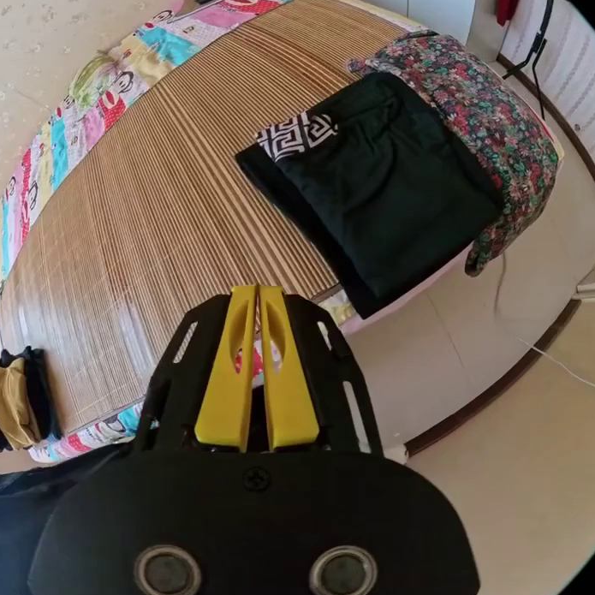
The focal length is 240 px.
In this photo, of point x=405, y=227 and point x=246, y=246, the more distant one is point x=246, y=246.
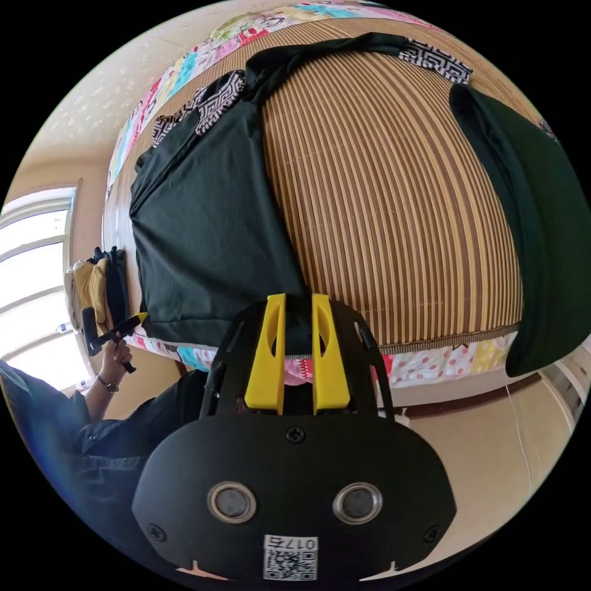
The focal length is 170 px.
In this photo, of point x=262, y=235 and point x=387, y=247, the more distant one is point x=262, y=235.
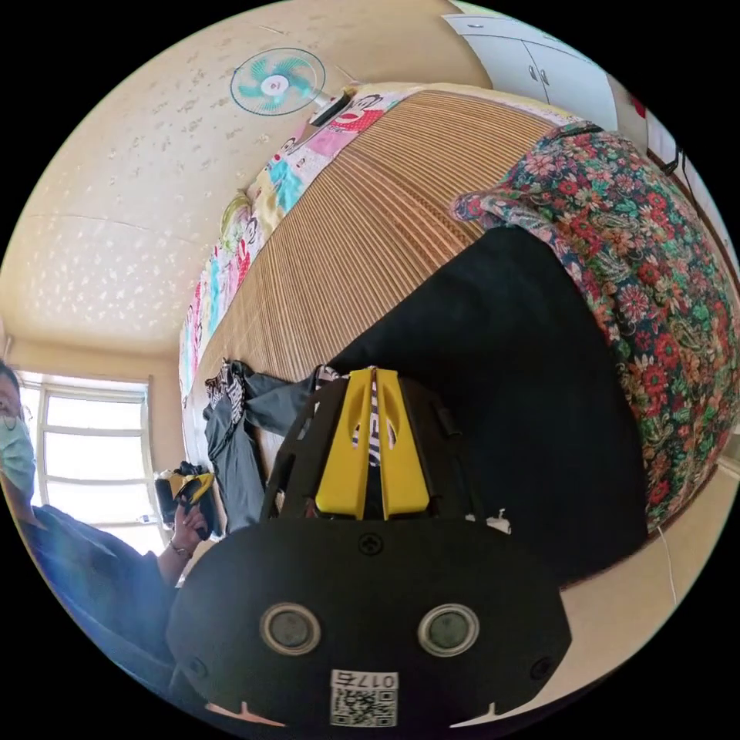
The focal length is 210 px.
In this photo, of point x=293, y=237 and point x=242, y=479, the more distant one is point x=242, y=479.
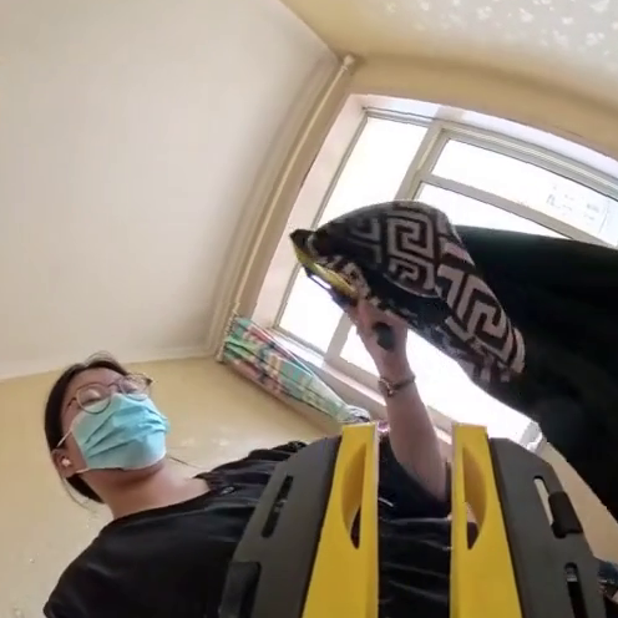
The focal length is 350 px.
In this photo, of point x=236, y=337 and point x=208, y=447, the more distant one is point x=236, y=337.
